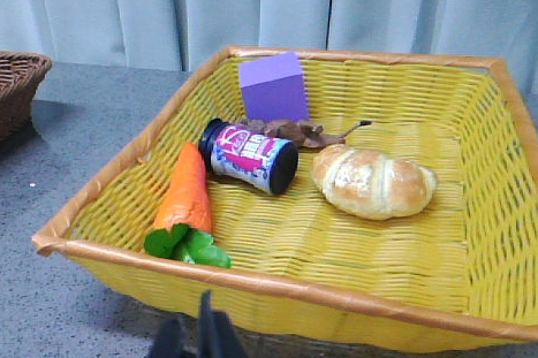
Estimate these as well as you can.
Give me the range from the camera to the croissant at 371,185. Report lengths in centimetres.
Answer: 42.4 cm
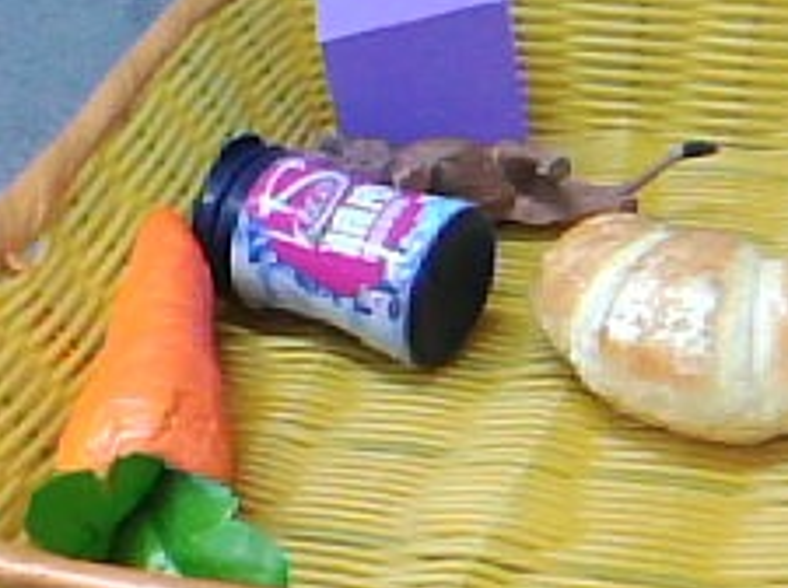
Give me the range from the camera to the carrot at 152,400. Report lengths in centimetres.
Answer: 40.0 cm
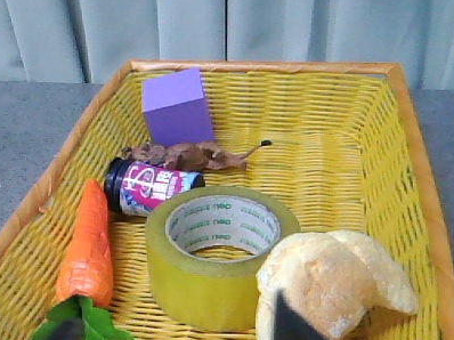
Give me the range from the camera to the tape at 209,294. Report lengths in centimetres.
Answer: 36.5 cm
